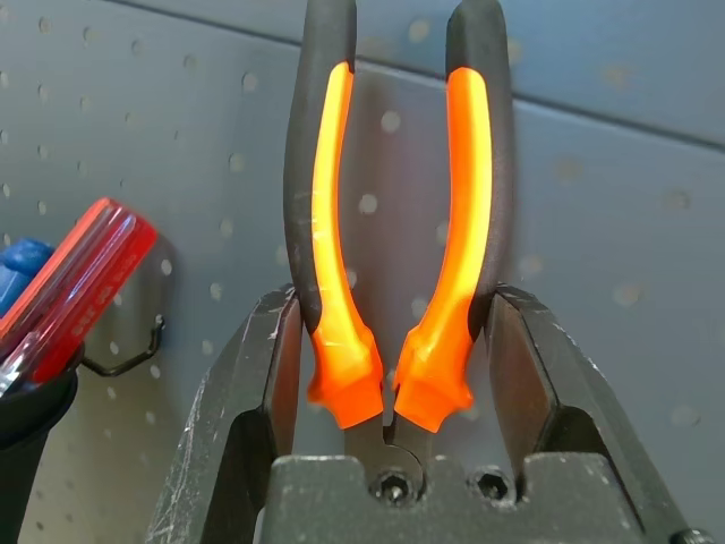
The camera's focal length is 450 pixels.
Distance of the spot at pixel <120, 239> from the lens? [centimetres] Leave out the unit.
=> 15.5
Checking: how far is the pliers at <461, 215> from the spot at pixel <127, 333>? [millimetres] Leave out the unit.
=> 157
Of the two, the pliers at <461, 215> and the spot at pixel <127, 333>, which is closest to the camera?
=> pliers at <461, 215>
